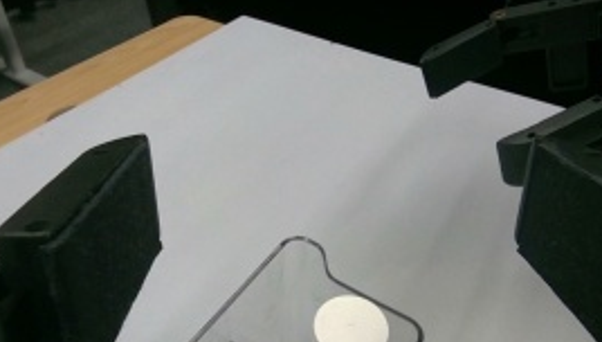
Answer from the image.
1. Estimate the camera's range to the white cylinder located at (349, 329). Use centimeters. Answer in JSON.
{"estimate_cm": 17.5}
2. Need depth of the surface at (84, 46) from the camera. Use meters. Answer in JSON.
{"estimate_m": 1.922}
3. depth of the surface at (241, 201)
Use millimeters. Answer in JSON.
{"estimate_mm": 351}
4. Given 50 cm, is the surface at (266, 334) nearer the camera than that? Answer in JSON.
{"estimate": true}
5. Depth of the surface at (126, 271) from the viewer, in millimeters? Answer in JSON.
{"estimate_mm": 93}
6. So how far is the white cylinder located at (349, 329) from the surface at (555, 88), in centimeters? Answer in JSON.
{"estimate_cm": 17.3}
